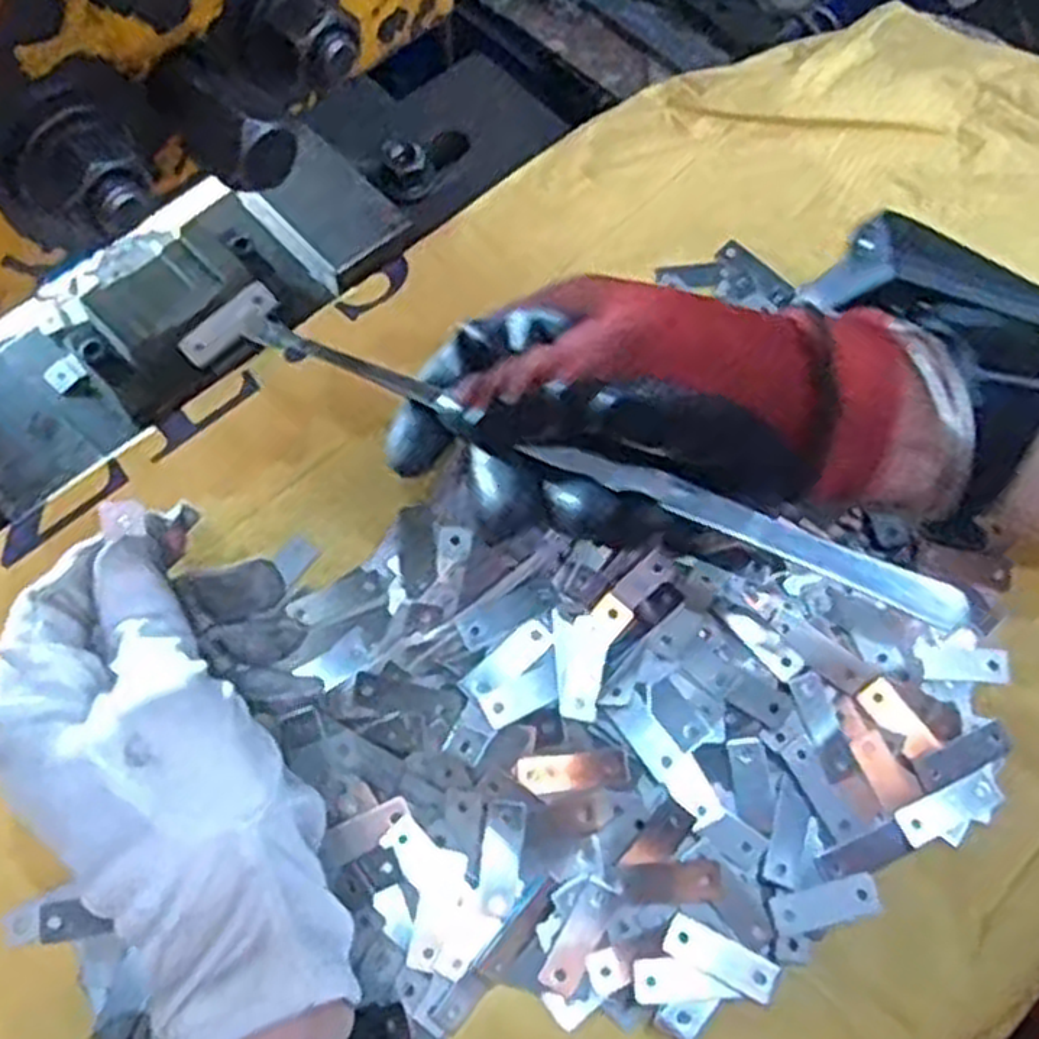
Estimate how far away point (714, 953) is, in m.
0.305
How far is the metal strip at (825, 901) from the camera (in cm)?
31.6
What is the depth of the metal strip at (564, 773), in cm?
32.5
